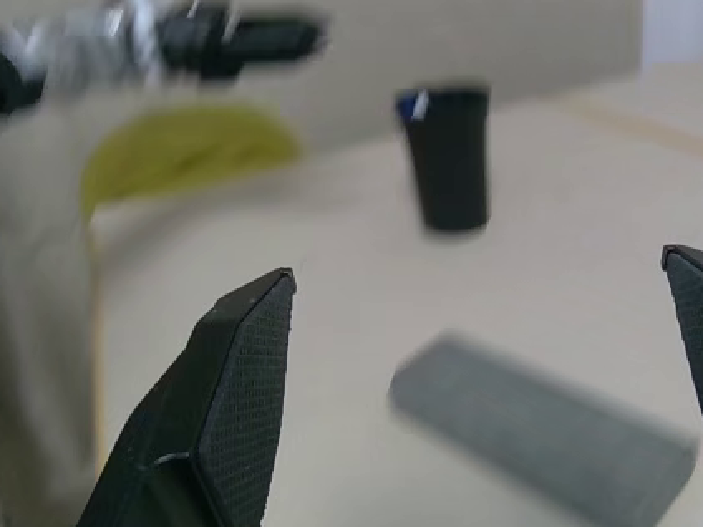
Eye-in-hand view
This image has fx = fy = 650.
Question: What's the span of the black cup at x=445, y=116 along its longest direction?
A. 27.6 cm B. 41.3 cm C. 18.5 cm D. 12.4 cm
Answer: D

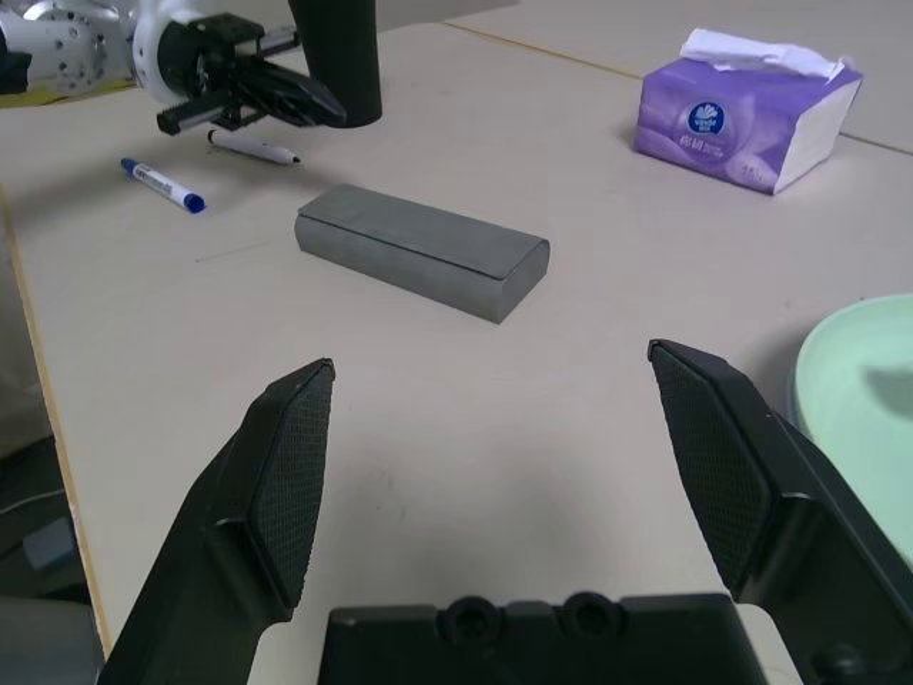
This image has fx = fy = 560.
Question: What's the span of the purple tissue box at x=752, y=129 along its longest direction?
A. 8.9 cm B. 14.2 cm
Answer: B

